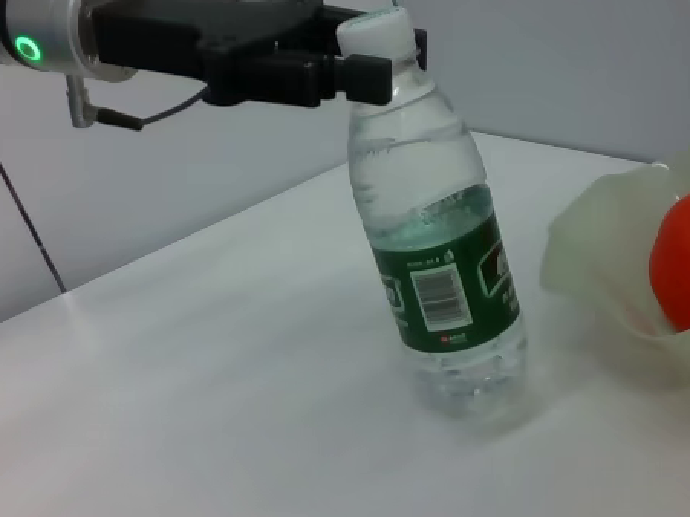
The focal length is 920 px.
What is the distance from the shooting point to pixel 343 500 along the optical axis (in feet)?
1.428

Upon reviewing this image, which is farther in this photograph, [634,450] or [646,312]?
[646,312]

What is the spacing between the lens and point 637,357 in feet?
1.513

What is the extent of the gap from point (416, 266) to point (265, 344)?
221 mm

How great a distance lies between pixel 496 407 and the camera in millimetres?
461

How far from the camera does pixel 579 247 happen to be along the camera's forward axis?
490 mm

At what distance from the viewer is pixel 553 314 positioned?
0.527 m

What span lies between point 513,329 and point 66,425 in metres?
0.312

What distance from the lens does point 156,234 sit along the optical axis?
88.1 centimetres

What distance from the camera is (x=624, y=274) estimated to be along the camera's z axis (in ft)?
1.631

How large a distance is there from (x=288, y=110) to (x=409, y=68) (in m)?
0.519

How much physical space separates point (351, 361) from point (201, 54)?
23.2 cm

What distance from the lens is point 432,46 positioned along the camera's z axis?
2.923 feet

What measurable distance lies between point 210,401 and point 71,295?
312mm

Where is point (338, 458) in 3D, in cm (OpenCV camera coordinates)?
(-0.3, 10.0, 46.8)

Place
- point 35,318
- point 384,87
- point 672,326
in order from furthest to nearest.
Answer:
point 35,318 > point 672,326 > point 384,87

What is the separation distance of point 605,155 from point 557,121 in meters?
0.057

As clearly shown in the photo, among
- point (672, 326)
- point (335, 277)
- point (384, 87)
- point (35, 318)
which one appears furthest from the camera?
point (35, 318)

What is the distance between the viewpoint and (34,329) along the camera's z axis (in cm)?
78.7

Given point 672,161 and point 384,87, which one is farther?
point 672,161

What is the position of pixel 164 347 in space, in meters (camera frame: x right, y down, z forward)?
(-0.127, 0.063, 0.665)

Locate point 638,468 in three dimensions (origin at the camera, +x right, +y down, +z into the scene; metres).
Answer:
(0.123, 0.088, 0.387)

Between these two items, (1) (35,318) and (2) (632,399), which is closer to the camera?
(2) (632,399)
